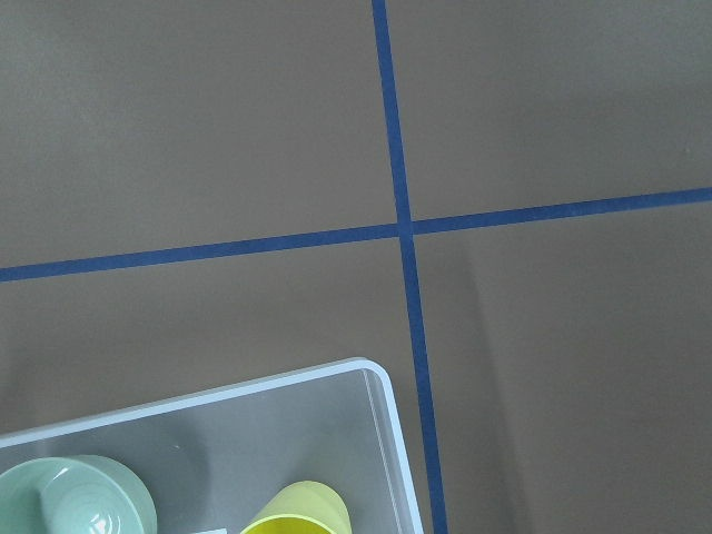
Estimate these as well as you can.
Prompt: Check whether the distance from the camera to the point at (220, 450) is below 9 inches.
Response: no

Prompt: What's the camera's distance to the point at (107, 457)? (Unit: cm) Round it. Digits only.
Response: 37

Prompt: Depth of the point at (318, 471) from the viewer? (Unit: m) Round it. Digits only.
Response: 0.36

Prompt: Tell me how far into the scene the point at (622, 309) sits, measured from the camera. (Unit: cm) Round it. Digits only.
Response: 36

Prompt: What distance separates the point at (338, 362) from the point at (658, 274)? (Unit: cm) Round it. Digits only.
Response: 23

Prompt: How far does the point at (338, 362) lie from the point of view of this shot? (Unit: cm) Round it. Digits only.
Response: 36

